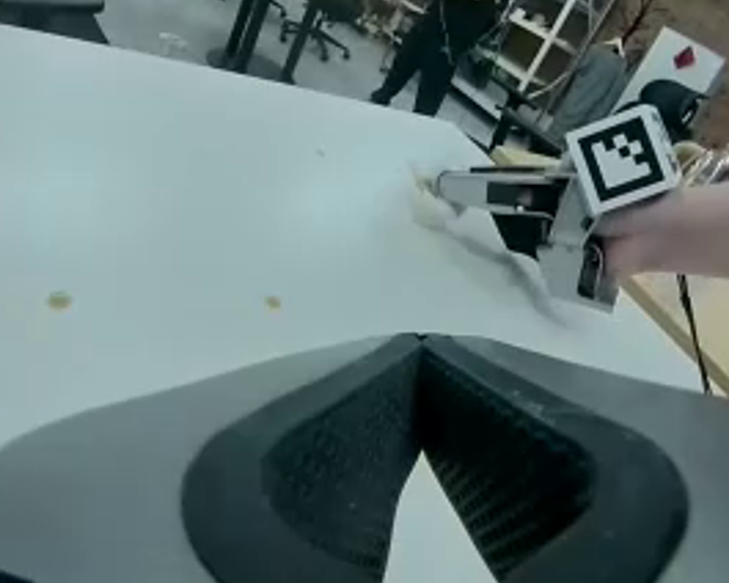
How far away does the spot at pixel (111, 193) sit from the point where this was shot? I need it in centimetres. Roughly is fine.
25 cm

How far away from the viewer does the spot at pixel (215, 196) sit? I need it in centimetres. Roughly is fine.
30 cm

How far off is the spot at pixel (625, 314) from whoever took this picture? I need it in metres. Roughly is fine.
0.42 m

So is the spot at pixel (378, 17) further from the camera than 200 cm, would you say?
yes

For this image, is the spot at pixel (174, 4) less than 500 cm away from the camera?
yes

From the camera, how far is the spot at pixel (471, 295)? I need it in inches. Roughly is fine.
14 in

